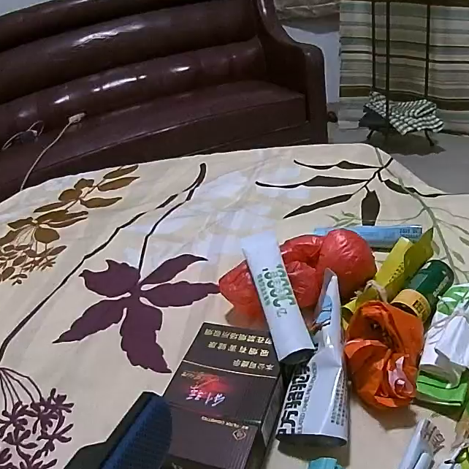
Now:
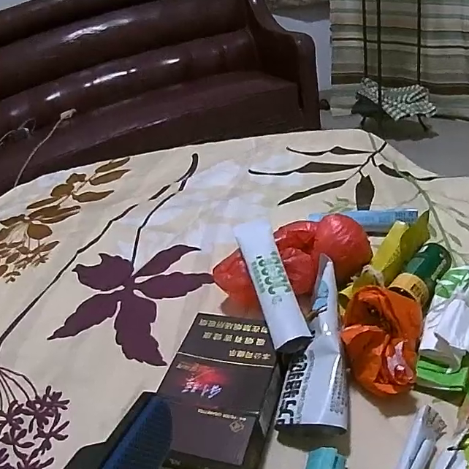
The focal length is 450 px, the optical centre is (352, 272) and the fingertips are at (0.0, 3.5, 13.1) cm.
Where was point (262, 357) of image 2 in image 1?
[266, 368]
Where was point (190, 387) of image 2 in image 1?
[194, 395]
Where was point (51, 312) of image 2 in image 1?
[57, 316]
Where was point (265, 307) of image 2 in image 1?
[270, 319]
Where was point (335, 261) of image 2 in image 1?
[340, 276]
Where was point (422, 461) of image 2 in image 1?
out of view
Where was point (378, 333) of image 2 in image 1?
[380, 347]
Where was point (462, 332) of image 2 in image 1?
[463, 349]
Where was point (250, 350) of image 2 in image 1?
[254, 360]
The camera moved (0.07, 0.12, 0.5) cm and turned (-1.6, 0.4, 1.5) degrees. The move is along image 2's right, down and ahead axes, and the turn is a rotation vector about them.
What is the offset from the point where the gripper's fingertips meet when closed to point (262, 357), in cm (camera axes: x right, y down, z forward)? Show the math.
Same point in image 1: (266, 368)
Lens distortion: small
With the camera's turn undone = (266, 368) rotated by (1.6, -0.4, -1.5) degrees = (266, 357)
Shift in x = 266 - 262 = 4 px, too small to triangulate
Estimated depth ≈ 21.8 cm
Right of the camera ≈ -4.5 cm
Down from the camera ≈ 4.3 cm
Offset = (right, down, depth) - fingertips = (-4.5, 4.3, 21.8) - (0.0, 3.5, 13.1) = (-4.5, 0.8, 8.7) cm
Between the fingers? no
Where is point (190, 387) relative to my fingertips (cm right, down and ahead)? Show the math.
Same point in image 1: (194, 395)
Lens distortion: too large to triangulate
Estimated depth ≈ 20.2 cm
Right of the camera ≈ -7.8 cm
Down from the camera ≈ 5.6 cm
Offset = (right, down, depth) - fingertips = (-7.8, 5.6, 20.2) - (0.0, 3.5, 13.1) = (-7.8, 2.1, 7.1) cm
Between the fingers? no
